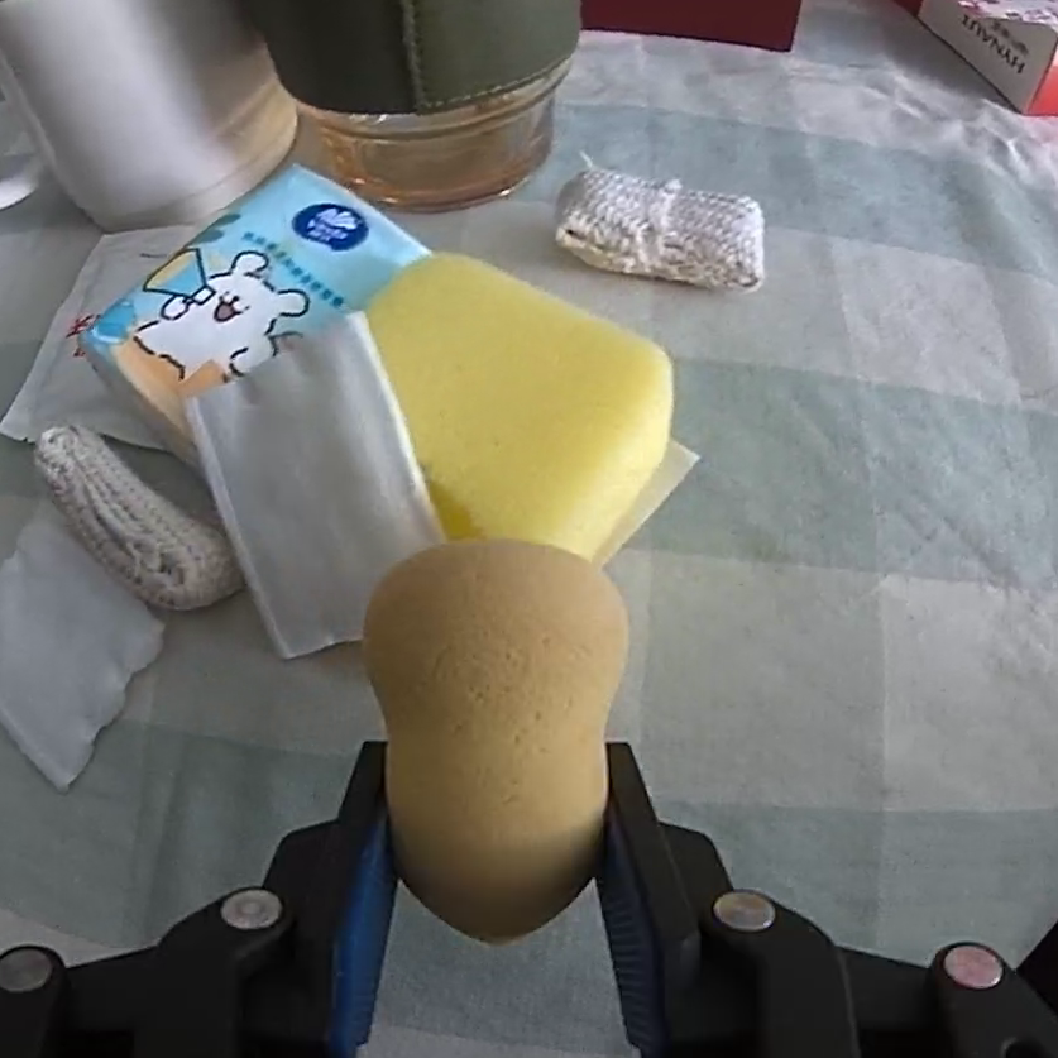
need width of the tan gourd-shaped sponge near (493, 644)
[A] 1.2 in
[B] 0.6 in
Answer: A
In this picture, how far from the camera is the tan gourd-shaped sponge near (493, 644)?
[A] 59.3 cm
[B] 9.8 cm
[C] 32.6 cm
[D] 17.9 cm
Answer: B
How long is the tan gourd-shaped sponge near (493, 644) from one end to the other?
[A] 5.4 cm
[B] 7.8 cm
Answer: A
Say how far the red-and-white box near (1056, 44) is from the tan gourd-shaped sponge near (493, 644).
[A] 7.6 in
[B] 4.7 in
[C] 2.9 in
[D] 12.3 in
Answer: D
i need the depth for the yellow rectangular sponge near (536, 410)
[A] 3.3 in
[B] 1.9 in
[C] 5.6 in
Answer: C
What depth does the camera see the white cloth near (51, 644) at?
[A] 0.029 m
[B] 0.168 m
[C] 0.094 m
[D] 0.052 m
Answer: B
